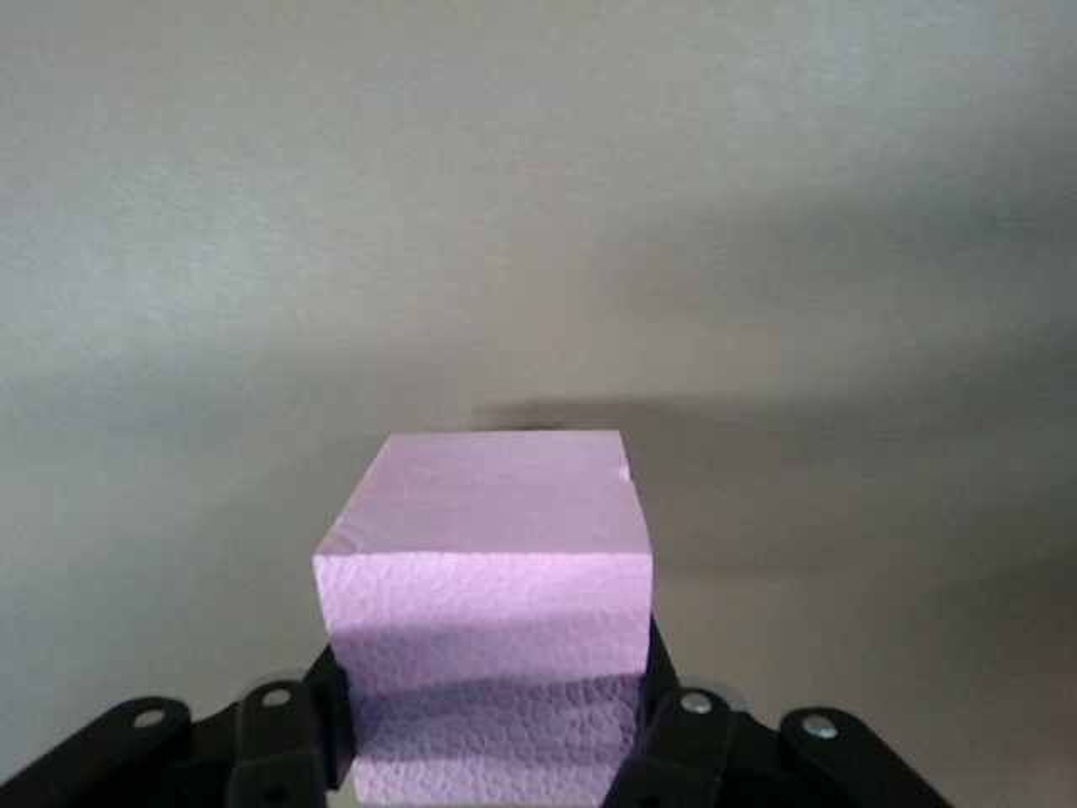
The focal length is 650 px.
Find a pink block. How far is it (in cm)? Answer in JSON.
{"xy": [483, 559], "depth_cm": 11.4}
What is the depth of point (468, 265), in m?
0.20
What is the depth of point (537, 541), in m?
0.12
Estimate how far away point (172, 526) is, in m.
0.23
